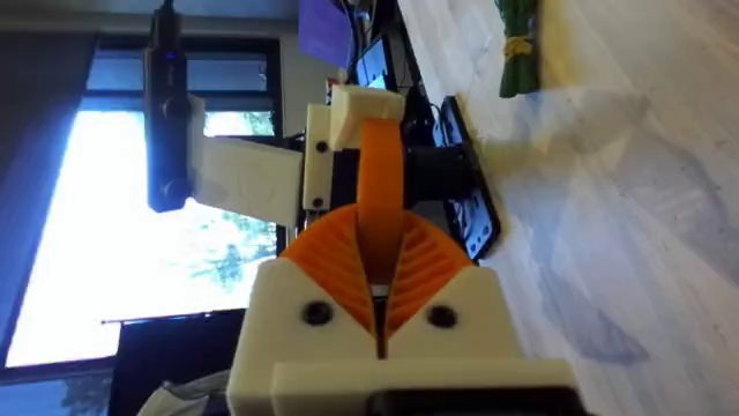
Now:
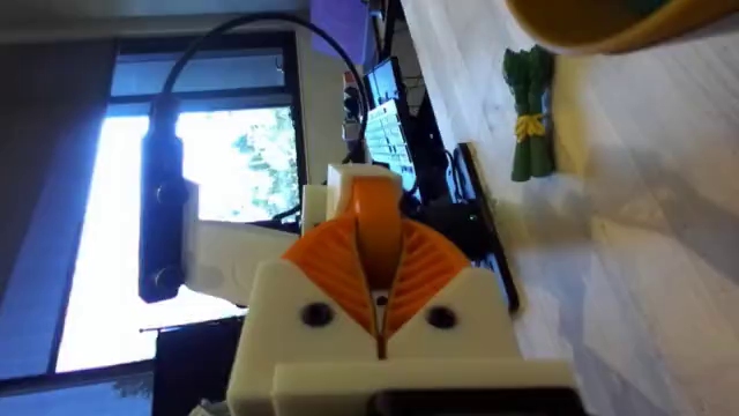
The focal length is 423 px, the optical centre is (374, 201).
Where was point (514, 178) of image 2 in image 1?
[502, 94]
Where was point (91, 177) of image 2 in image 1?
[60, 168]
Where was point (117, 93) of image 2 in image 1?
[93, 86]
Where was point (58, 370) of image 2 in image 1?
[8, 364]
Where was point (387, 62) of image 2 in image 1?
[378, 41]
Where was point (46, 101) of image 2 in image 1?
[18, 89]
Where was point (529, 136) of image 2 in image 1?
[517, 55]
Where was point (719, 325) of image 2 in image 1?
[681, 167]
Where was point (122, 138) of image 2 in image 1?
[97, 130]
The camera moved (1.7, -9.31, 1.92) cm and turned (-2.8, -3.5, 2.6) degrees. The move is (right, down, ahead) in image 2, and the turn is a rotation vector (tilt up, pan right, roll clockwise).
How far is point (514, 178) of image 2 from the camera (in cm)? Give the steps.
Same point in image 1: (502, 94)
Lens distortion: small
With the camera's turn undone = (502, 94) rotated by (2.8, 3.5, -2.6) degrees = (527, 63)
Shift in y = 63 - 178 = -115 px
Pixels from centre = 63 - 201 = -138 px
Depth = (focal length * move down - pixels from centre * move ahead) / shift = (423 * (-9.31) - (-138) * 1.92) / (-115) = (-3938.13 - (-264.96)) / (-115) = -3673.17 / (-115) = 31.9 cm
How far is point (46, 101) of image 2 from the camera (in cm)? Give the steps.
Same point in image 1: (18, 89)
Lens distortion: small
With the camera's turn undone = (18, 89) rotated by (2.8, 3.5, -2.6) degrees = (51, 88)
Shift in y = 88 - 101 = -13 px
Pixels from centre = 88 - 201 = -113 px
Depth = (focal length * move down - pixels from centre * move ahead) / shift = (423 * (-9.31) - (-113) * 1.92) / (-13) = (-3938.13 - (-216.96)) / (-13) = -3721.17 / (-13) = 286.2 cm
